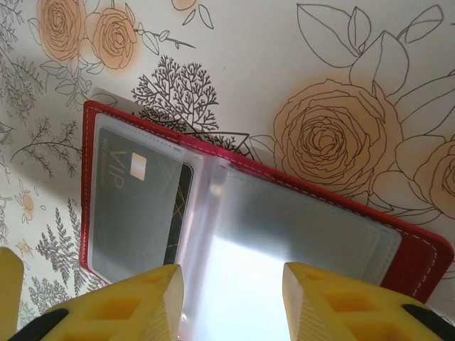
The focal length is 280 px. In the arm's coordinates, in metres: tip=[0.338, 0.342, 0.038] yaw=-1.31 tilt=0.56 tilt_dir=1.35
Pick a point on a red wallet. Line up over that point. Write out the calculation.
Red wallet: pixel (254, 218)
Going straight down, the gripper lands at: (255, 252)
Gap right in the picture ≈ 0.000 m
Gap up in the picture ≈ 0.015 m
Picture right, in the arm's axes = (cos(yaw), sin(yaw)) = (cos(-1.31), sin(-1.31)) = (0.258, -0.966)
Picture up, in the arm's axes = (-sin(yaw), cos(yaw)) = (0.966, 0.258)
Move = gap right × picture right + gap up × picture up = 0.000 × (0.258, -0.966) + 0.015 × (0.966, 0.258) = (0.014, 0.004) m
Goal = tip + move = (0.338, 0.342) + (0.014, 0.004) = (0.352, 0.346) m
Length of the move = √(0.014² + 0.004²) = 0.015 m
Lined up before the move (within 0.02 m)? 0.015 < 0.02, so yes
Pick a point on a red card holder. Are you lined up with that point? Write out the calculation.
Red card holder: pixel (422, 256)
Going straight down, the gripper lands at: (255, 252)
Gap right in the picture ≈ 0.054 m
Gap up in the picture ≈ 0.010 m
Picture right, in the arm's axes = (cos(yaw), sin(yaw)) = (cos(-1.31), sin(-1.31)) = (0.258, -0.966)
Picture up, in the arm's axes = (-sin(yaw), cos(yaw)) = (0.966, 0.258)
Move = gap right × picture right + gap up × picture up = 0.054 × (0.258, -0.966) + 0.010 × (0.966, 0.258) = (0.024, -0.050) m
Goal = tip + move = (0.338, 0.342) + (0.024, -0.050) = (0.362, 0.292) m
Length of the move = √(0.024² + (-0.050)²) = 0.055 m
Lined up (within 0.02 m)? 0.055 ≥ 0.02, so no
